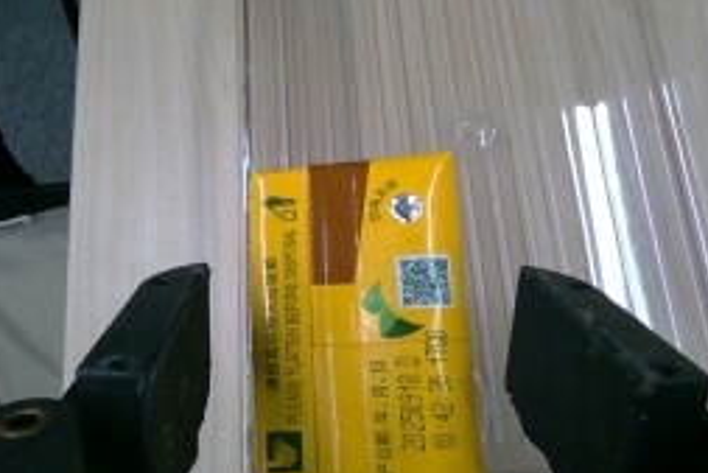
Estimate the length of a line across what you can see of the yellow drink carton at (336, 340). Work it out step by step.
Real span ≈ 3.8 cm
Edge pixels: (253, 348), (467, 328)
Apparent span = √((467 - 253)² + (348 - 328)²) = 215 px
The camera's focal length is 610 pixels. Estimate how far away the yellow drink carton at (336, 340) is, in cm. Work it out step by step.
Depth = focal length × real span / apparent span = 610 × 3.8 / 215 = 10.8 cm
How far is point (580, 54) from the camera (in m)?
0.245
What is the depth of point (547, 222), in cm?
22.5
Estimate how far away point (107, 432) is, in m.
0.068
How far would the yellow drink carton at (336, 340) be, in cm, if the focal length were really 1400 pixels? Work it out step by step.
Depth = focal length × real span / apparent span = 1400 × 3.8 / 215 = 24.7 cm
